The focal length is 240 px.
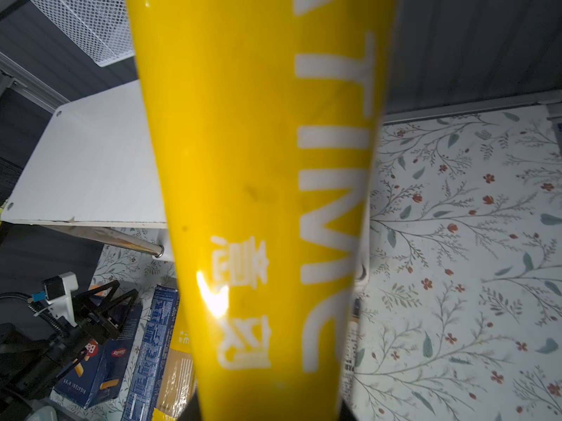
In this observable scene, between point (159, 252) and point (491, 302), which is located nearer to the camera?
point (491, 302)

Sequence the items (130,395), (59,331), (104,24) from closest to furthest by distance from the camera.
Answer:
1. (104,24)
2. (59,331)
3. (130,395)

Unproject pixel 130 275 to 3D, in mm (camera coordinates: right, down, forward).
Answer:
(-438, 176, 669)

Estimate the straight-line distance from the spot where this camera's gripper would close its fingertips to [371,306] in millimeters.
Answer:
396

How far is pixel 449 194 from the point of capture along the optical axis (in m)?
0.45

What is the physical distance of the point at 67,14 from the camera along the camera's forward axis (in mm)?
302

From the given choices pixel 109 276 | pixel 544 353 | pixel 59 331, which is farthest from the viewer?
pixel 109 276

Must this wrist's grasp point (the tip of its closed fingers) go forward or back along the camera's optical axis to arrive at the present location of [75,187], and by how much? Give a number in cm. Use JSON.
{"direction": "forward", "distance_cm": 18.6}

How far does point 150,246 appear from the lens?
20.97 inches

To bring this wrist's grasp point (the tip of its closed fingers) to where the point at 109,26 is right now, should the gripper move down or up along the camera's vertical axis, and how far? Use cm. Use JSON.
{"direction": "up", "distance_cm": 28.9}

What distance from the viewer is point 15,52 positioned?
529 millimetres

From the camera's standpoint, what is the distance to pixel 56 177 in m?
0.31

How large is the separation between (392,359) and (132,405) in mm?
537

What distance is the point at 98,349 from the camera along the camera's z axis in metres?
0.53

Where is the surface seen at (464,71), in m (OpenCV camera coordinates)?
(0.340, -0.242, 0.450)

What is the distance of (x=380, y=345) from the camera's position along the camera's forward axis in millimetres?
415

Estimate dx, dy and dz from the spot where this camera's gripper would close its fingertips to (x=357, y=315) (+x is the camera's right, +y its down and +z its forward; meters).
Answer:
(0.141, 0.128, 0.338)

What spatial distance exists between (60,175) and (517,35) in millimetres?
713

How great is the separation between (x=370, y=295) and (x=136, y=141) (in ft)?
1.43

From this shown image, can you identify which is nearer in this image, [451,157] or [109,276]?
[451,157]

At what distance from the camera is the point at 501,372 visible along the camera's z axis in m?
0.36

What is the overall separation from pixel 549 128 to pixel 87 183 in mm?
726

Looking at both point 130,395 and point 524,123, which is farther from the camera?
point 130,395

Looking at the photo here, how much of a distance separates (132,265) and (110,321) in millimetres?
256

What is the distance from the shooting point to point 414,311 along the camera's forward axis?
1.357 ft

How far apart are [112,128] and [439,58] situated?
54.4cm

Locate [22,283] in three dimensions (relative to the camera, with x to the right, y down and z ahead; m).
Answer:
(-0.696, 0.184, 0.605)
